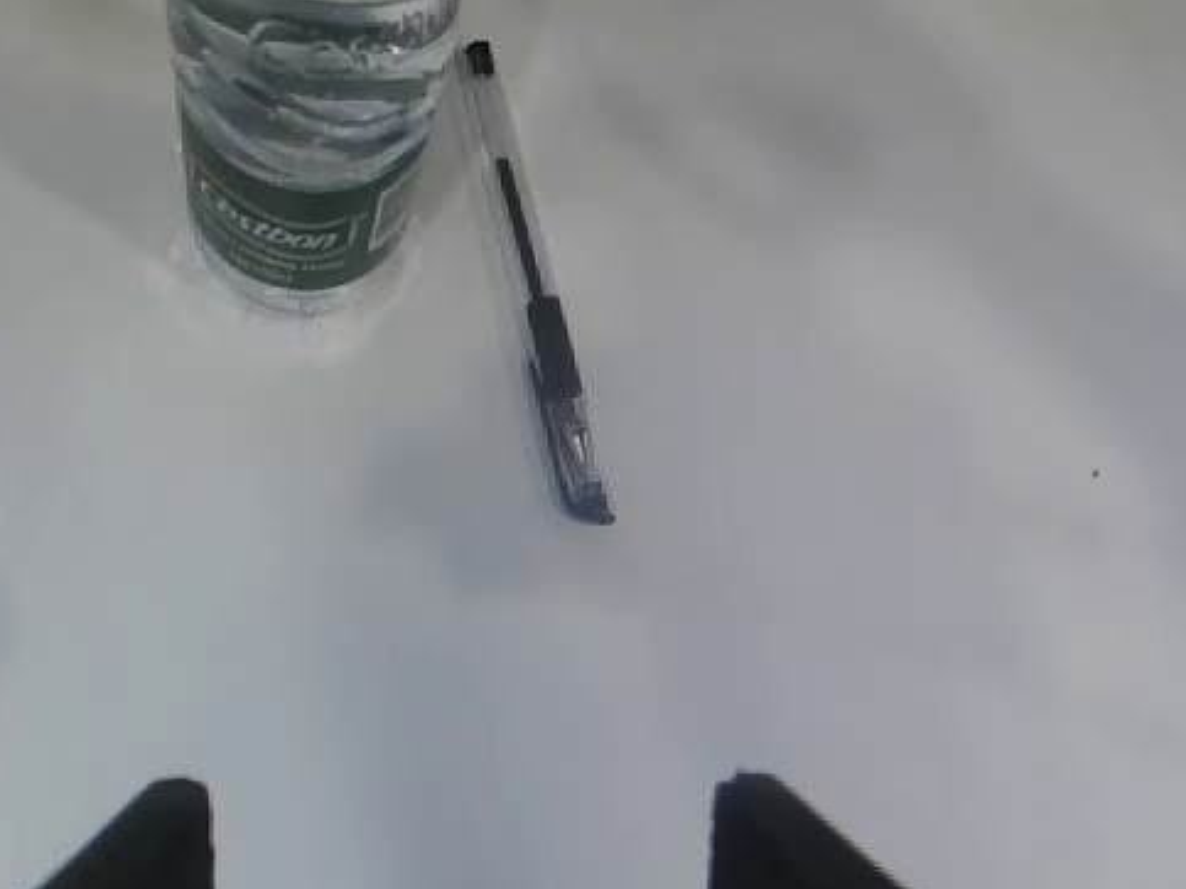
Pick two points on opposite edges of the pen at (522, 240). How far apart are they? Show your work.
Physical span ≈ 15.1 cm
Edge pixels: (474, 43), (591, 522)
Apparent span = sqrt((591 - 474)^2 + (522 - 43)^2) = 493 px
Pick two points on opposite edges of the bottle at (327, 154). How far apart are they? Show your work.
Physical span ≈ 5.5 cm
Edge pixels: (185, 154), (421, 154)
Apparent span = 421 - 185 = 236 px
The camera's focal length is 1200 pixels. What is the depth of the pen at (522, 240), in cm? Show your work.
Distance = focal length * physical span / apparent span = 1200 * 15.1 / 493 = 36.8 cm
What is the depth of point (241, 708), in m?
0.318
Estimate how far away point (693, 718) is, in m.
0.335
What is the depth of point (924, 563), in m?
0.355
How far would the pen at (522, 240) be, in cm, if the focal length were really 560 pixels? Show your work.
Distance = focal length * physical span / apparent span = 560 * 15.1 / 493 = 17.2 cm
